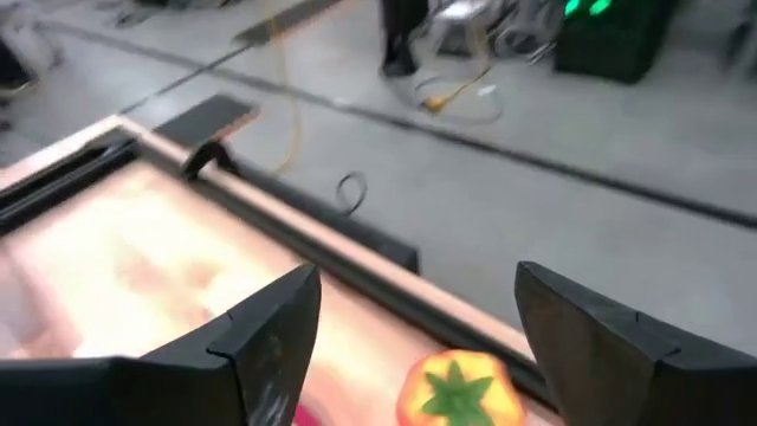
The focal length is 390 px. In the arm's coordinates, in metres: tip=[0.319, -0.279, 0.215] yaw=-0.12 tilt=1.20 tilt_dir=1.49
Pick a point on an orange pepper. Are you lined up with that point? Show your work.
Orange pepper: at (458, 392)
Spot straight below the gripper: below the image
Error right in the image ≈ 0.018 m
Error up in the image ≈ 0.032 m
Image right, in the arm's axes = (cos(yaw), sin(yaw)) = (cos(-0.12), sin(-0.12)) = (0.993, -0.120)
Image up, in the arm's axes = (-sin(yaw), cos(yaw)) = (0.120, 0.993)
Move = error right × image right + error up × image up = 0.018 × (0.993, -0.120) + 0.032 × (0.120, 0.993) = (0.022, 0.030) m
Target = tip + move = (0.319, -0.279) + (0.022, 0.030) = (0.341, -0.249) m
Distance to move = √(0.022² + 0.030²) = 0.037 m
Lined up (within 0.02 m)? 0.037 ≥ 0.02, so no
